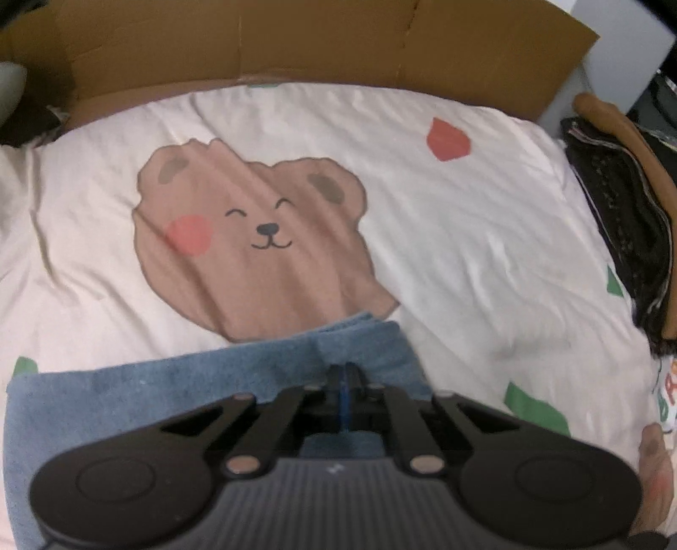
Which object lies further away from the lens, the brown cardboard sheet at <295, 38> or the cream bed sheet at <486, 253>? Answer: Of the brown cardboard sheet at <295, 38> and the cream bed sheet at <486, 253>, the camera is farther from the brown cardboard sheet.
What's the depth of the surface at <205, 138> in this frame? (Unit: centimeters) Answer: The distance from the camera to the surface at <205, 138> is 25.0cm.
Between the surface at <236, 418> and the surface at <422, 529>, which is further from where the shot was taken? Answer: Of the surface at <422, 529> and the surface at <236, 418>, the more distant from the viewpoint is the surface at <236, 418>.
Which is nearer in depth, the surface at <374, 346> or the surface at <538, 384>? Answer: Of the surface at <374, 346> and the surface at <538, 384>, the lower depth value goes to the surface at <374, 346>.
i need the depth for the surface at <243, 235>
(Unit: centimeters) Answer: The z-distance from the camera to the surface at <243, 235> is 21.4cm.
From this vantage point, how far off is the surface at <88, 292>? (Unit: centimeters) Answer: Judging by eye, the surface at <88, 292> is 18.0cm from the camera.
